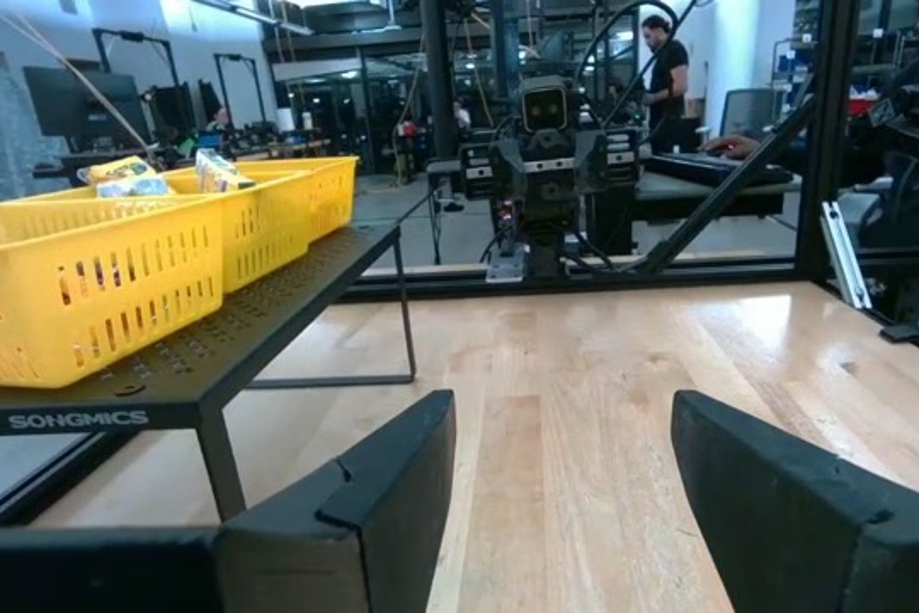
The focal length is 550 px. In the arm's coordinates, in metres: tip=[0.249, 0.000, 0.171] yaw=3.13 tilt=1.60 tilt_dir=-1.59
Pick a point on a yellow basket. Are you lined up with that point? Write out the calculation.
Yellow basket: at (92, 271)
Spot straight below the gripper: below the picture
Error right in the picture ~ -0.163 m
Error up in the picture ~ 0.094 m
Picture right, in the arm's axes = (cos(yaw), sin(yaw)) = (cos(3.13), sin(3.13)) = (-1.000, 0.012)
Picture up, in the arm's axes = (-sin(yaw), cos(yaw)) = (-0.012, -1.000)
Move = error right * picture right + error up * picture up = -0.163 * (-1.000, 0.012) + 0.094 * (-0.012, -1.000) = (0.162, -0.096) m
Target = tip + move = (0.249, 0.000) + (0.162, -0.096) = (0.411, -0.096) m
Distance to move = sqrt(0.162**2 + (-0.096)**2) = 0.188 m
Lined up (within 0.02 m)? 0.188 >= 0.02, so no
